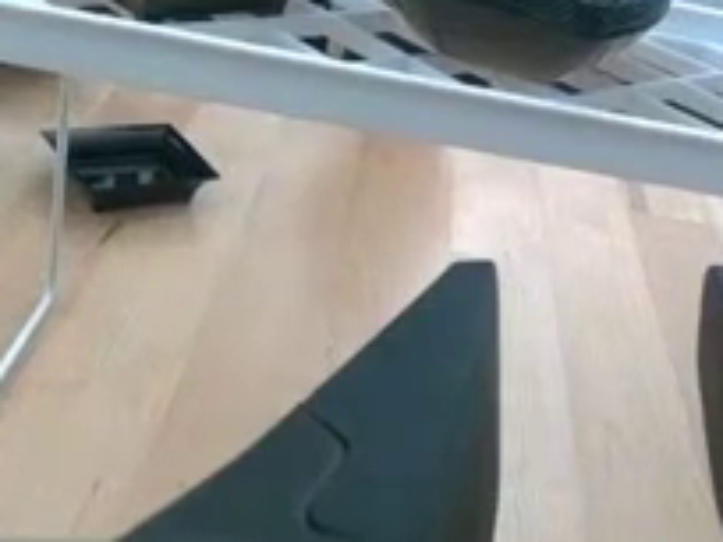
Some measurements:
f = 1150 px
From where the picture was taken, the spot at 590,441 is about 0.411 meters away.
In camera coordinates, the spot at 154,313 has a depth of 0.440 meters.
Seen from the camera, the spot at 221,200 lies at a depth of 0.527 meters.
